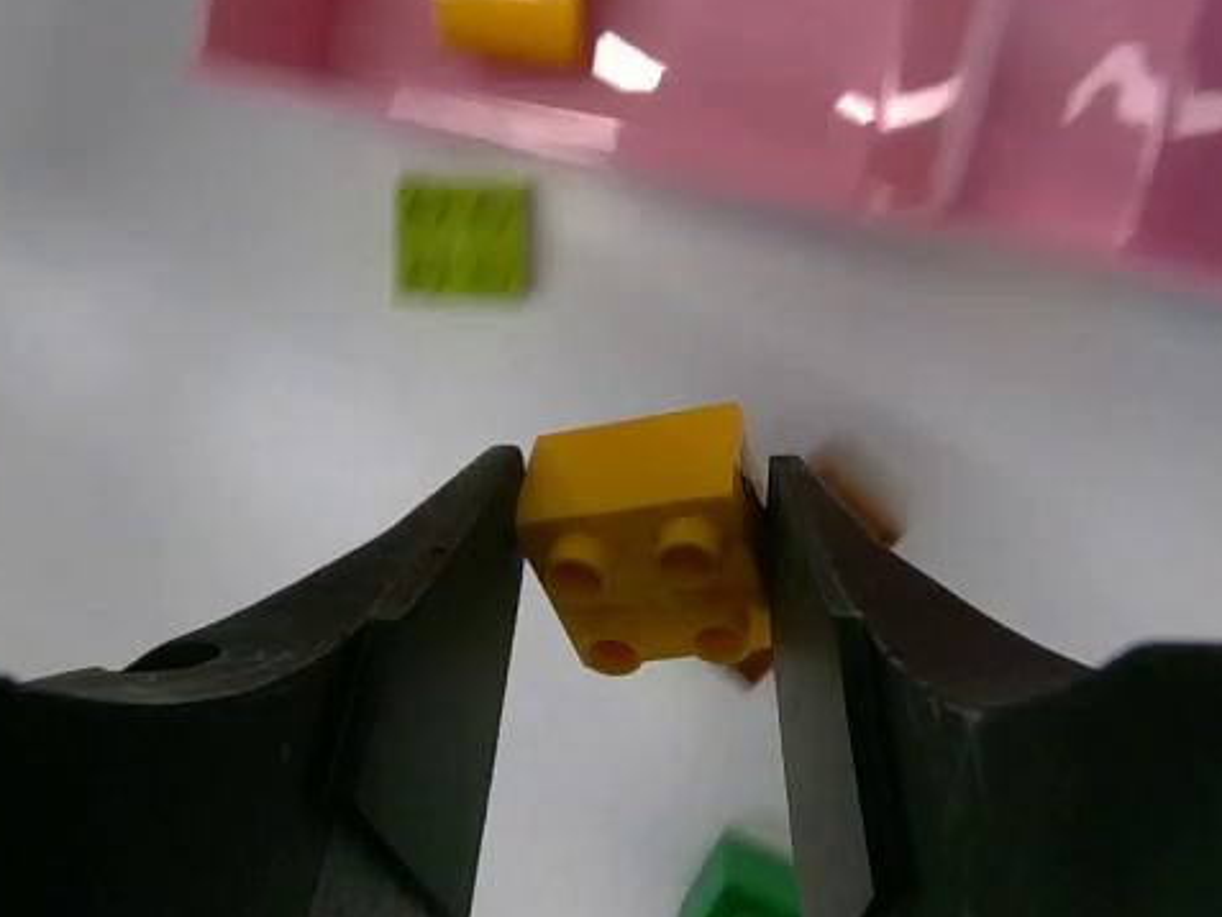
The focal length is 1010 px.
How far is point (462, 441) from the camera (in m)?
0.28
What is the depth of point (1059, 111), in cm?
26.2
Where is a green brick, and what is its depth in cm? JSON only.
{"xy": [464, 231], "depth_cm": 25.1}
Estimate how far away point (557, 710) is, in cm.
29.5
